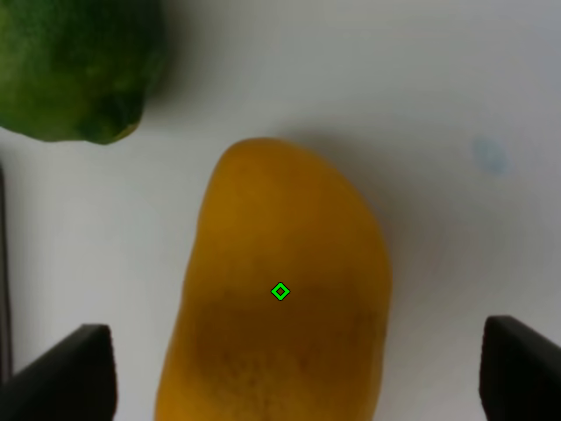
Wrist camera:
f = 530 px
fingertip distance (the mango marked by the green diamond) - 1.8 cm.
